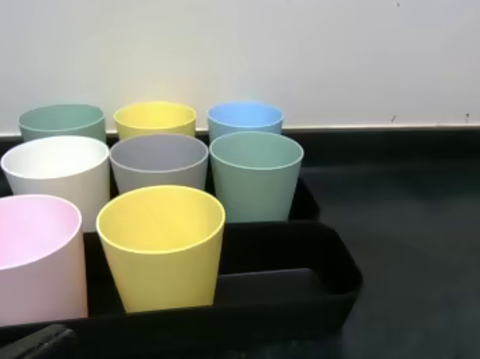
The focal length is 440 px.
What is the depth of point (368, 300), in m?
0.33
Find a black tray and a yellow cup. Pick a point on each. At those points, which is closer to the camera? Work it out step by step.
Black tray: at (290, 279), depth ≈ 34.2 cm
Yellow cup: at (161, 220), depth ≈ 28.9 cm
Compare the depths: 28.9 < 34.2
Closer to the camera: yellow cup
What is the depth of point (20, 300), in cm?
23.3
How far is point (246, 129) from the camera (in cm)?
39.5
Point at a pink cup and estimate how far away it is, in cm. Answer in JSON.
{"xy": [7, 247], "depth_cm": 27.2}
